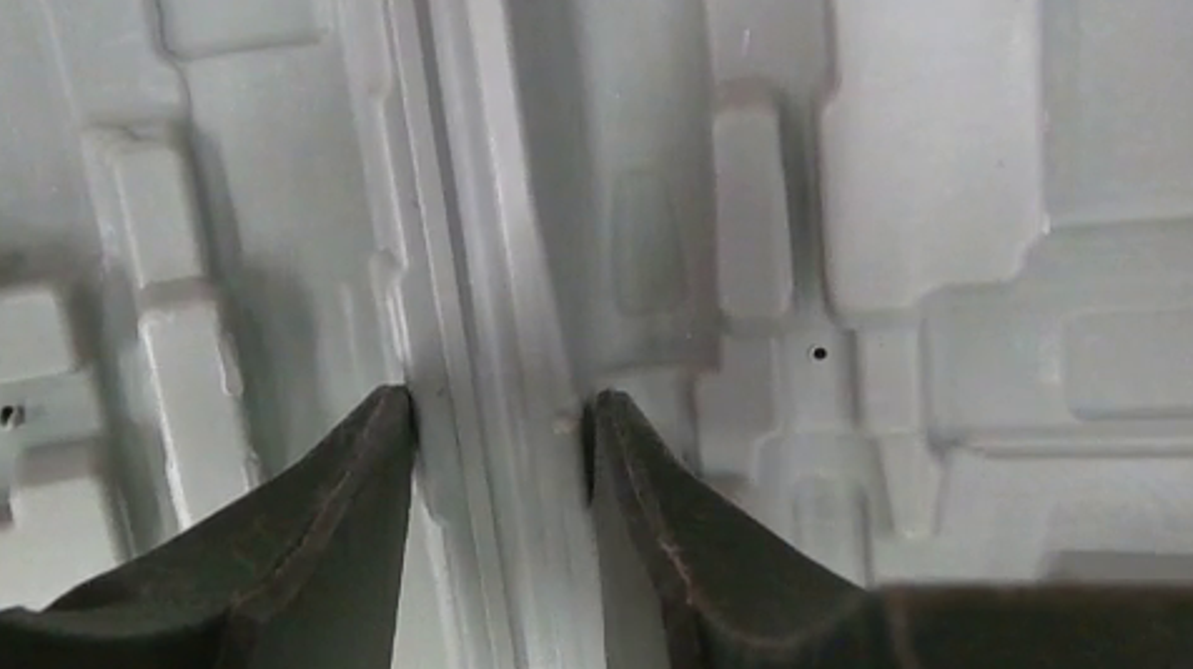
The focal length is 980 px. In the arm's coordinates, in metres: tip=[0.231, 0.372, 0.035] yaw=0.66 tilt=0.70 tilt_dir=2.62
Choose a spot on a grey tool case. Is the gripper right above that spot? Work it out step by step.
Grey tool case: pixel (840, 78)
Spot straight below the gripper: (504, 419)
Error right in the image ≈ 0.045 m
Error up in the image ≈ 0.052 m
Image right, in the arm's axes = (cos(yaw), sin(yaw)) = (cos(0.66), sin(0.66)) = (0.790, 0.613)
Image up, in the arm's axes = (-sin(yaw), cos(yaw)) = (-0.613, 0.790)
Move = error right × image right + error up × image up = 0.045 × (0.790, 0.613) + 0.052 × (-0.613, 0.790) = (0.004, 0.069) m
New position = tip + move = (0.231, 0.372) + (0.004, 0.069) = (0.235, 0.441) m
Distance to move = √(0.004² + 0.069²) = 0.069 m
Lined up (within 0.02 m)? 0.069 ≥ 0.02, so no
